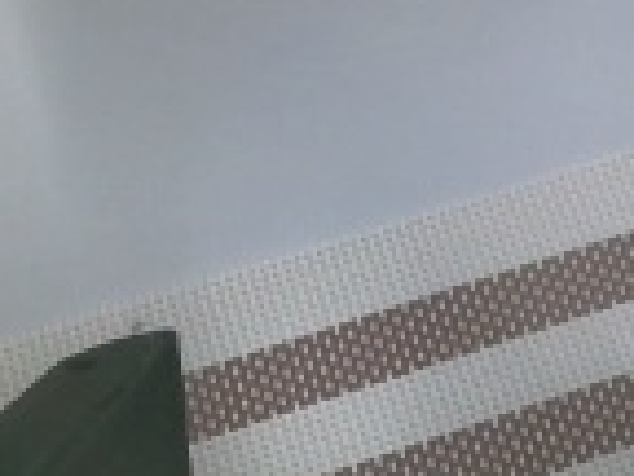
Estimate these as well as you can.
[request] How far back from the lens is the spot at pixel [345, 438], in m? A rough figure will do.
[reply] 0.15 m, roughly.
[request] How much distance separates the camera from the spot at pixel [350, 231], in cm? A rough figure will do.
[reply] The camera is 17 cm from the spot at pixel [350, 231].
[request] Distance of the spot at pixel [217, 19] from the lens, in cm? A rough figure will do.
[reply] I'd estimate 18 cm.
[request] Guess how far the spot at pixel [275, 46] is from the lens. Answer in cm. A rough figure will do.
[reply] Its depth is about 18 cm.
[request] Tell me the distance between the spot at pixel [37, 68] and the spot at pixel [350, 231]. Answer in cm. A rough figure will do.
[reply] The distance is about 7 cm.
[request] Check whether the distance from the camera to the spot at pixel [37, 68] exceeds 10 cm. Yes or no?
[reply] yes
